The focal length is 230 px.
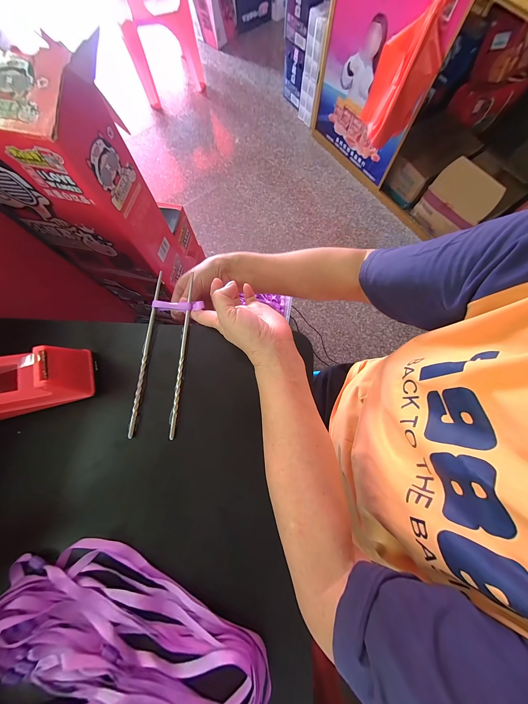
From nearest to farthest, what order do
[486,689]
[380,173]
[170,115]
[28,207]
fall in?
[486,689], [28,207], [380,173], [170,115]

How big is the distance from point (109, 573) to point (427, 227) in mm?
1732

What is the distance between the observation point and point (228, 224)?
1296mm

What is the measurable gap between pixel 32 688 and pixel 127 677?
0.307 feet

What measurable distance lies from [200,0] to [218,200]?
5.331 feet

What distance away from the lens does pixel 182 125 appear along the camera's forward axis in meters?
1.555

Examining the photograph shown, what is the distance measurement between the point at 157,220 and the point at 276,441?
46.6cm

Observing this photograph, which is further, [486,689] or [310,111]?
[310,111]

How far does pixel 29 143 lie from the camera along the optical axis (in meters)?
0.259

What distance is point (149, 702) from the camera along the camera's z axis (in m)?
0.221

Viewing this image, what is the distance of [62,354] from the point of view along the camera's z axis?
25.4 centimetres

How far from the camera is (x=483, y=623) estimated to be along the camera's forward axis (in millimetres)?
143

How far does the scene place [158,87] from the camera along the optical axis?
1.567 meters

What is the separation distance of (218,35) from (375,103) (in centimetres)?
165.5

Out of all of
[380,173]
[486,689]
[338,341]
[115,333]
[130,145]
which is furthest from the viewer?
[130,145]

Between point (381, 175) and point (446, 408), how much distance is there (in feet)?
5.040

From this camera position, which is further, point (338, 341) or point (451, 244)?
point (338, 341)

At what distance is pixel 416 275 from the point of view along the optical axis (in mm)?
255

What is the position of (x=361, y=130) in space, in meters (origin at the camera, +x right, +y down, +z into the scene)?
(0.507, -1.147, 1.204)

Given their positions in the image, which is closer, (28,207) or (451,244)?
(451,244)

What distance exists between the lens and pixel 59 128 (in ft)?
0.801

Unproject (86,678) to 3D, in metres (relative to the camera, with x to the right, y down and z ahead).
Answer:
(-0.171, 0.314, 0.223)

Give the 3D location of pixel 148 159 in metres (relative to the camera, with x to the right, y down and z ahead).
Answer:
(-0.715, -1.191, 1.439)
